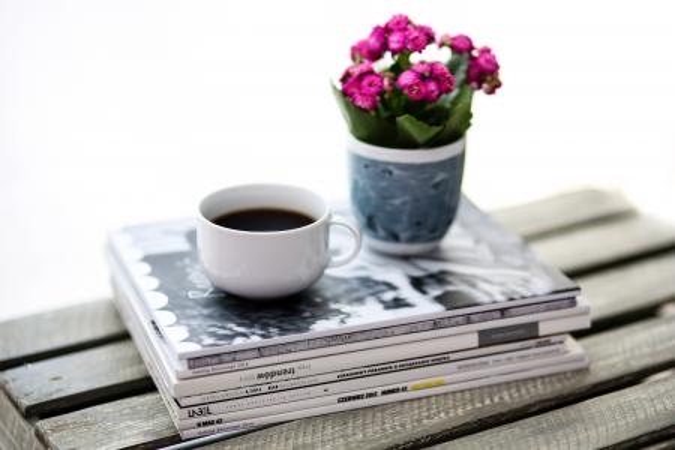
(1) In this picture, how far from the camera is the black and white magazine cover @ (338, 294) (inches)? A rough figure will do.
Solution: Estimated at 43 inches.
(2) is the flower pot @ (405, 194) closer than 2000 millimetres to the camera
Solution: yes
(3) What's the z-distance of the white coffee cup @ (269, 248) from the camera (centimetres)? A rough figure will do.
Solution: That's 104 centimetres.
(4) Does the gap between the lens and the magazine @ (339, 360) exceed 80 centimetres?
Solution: yes
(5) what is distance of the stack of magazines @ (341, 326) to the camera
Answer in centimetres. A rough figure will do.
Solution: Maybe 103 centimetres.
